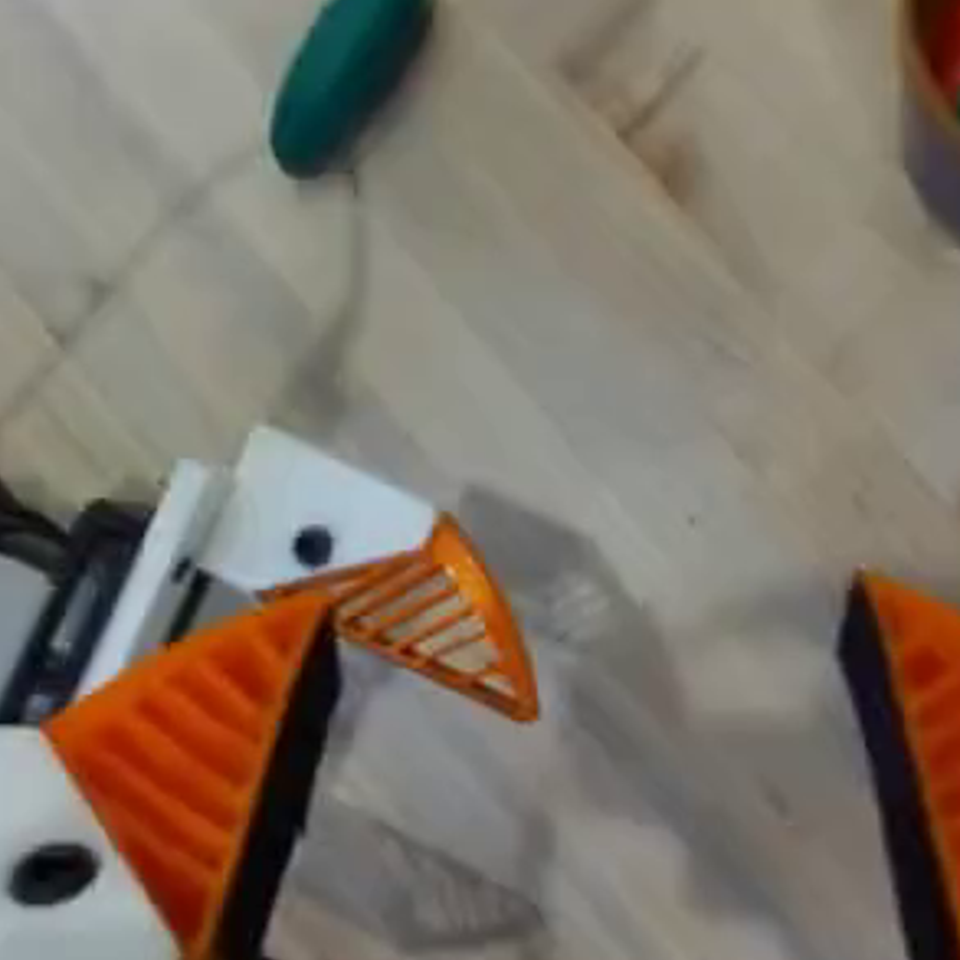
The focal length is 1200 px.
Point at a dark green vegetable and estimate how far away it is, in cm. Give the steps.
Position in the image: (358, 50)
Edges: (299, 46), (389, 100)
Size in pixels = √((389 - 299)² + (100 - 46)²) = 105 px
Real size ≈ 3.9 cm
Depth = focal length × real size / size in pixels = 1200 × 3.9 / 105 = 44.6 cm
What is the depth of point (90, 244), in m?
0.509
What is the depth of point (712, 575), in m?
0.461
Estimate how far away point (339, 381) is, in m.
0.489
